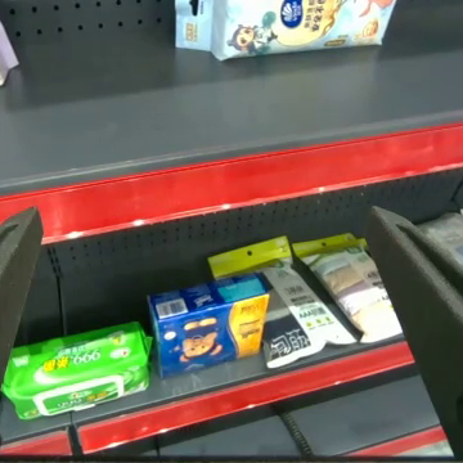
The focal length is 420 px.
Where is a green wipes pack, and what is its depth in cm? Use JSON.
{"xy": [73, 372], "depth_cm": 54.2}
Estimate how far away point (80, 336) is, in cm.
57.9
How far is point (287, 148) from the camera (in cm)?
33.5
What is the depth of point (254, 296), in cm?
56.8
